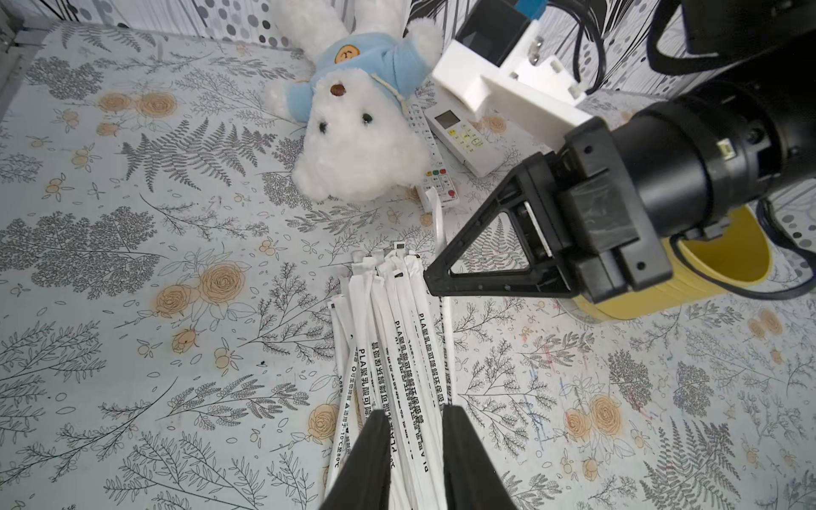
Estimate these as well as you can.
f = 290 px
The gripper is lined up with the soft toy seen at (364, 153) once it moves 4.8 cm to the left and 4.5 cm up.
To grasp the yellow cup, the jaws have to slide right.
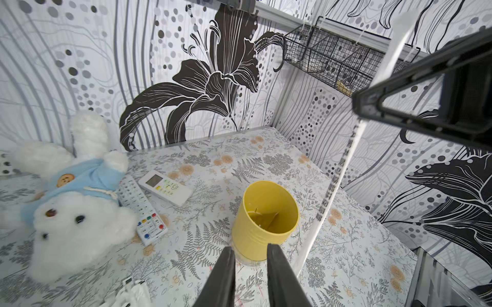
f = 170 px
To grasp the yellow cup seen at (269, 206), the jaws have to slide right.
